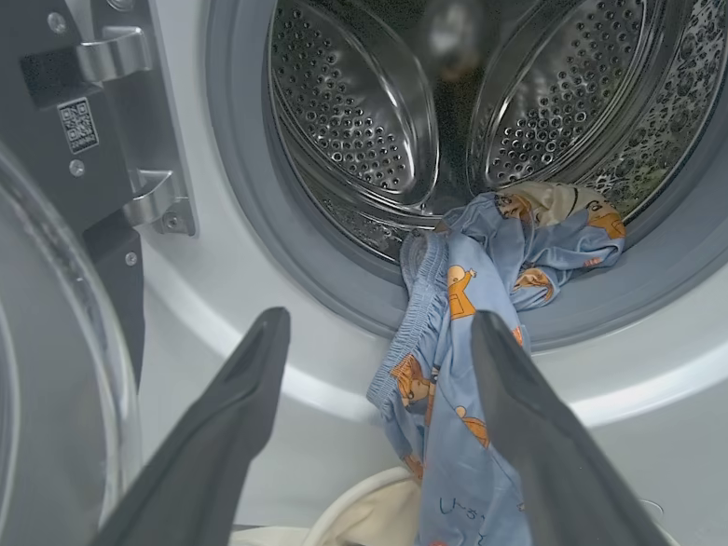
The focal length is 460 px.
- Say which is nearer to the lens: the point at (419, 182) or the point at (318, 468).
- The point at (318, 468).
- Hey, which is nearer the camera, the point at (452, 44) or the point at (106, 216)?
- The point at (106, 216).
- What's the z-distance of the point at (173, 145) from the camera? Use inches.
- About 10.4 inches.
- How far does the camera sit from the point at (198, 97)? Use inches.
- About 9.8 inches.
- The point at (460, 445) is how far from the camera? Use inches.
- About 12.8 inches.
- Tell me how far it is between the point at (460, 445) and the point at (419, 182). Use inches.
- About 17.0 inches.
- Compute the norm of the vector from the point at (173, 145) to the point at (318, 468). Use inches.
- About 12.0 inches.
